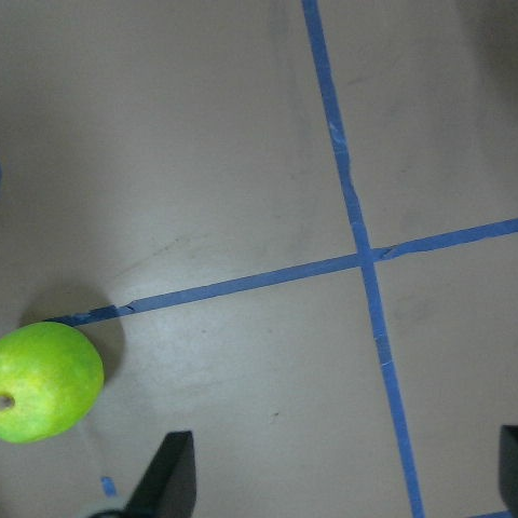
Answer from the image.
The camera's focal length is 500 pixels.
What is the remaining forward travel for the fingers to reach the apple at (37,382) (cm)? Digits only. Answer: 16.3
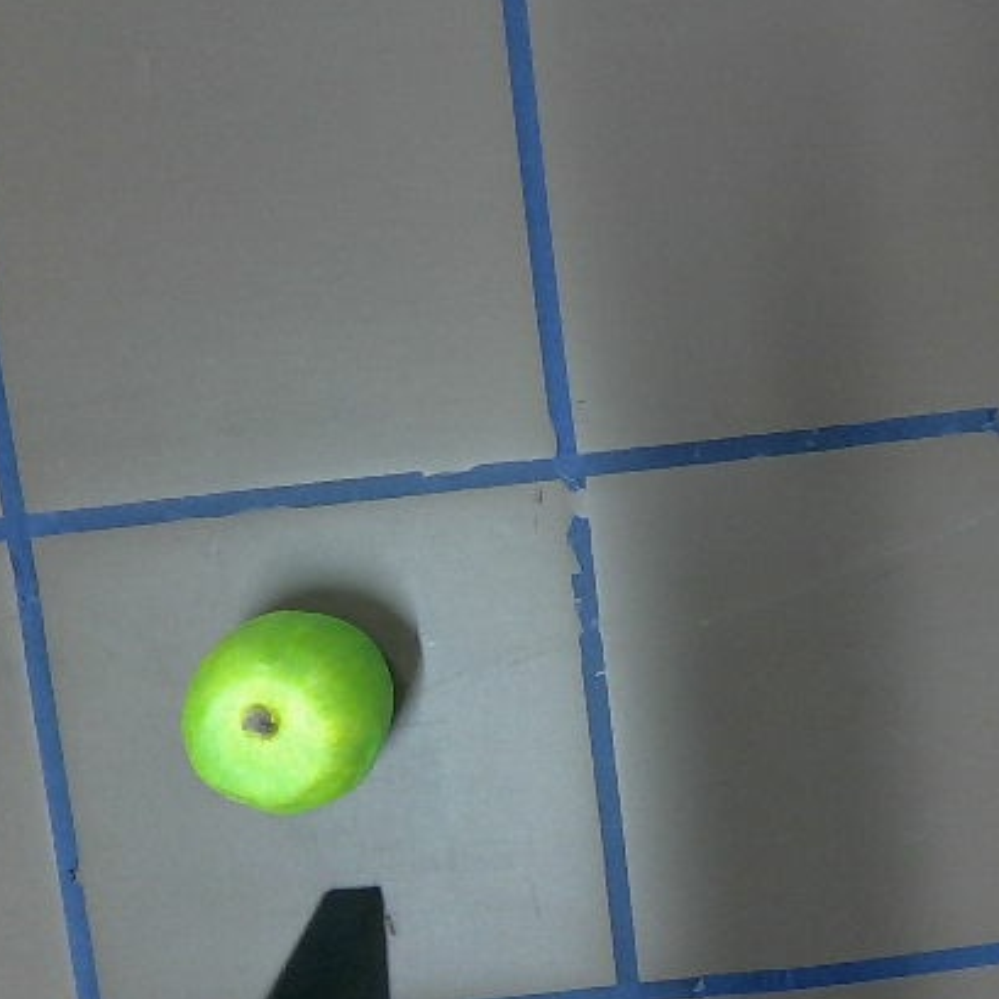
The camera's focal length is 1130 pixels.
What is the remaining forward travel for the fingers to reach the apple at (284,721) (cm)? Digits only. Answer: 26.1
